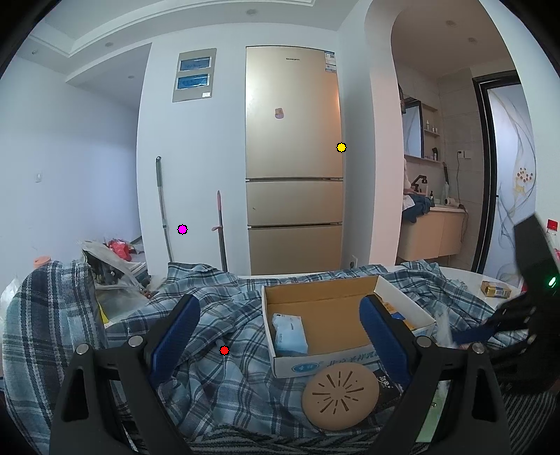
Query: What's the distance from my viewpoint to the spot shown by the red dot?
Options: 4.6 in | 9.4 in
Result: 9.4 in
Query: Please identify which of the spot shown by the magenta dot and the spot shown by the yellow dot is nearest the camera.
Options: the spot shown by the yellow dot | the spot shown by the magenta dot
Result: the spot shown by the yellow dot
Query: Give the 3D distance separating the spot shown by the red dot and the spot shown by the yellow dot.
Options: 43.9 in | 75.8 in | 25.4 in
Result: 43.9 in
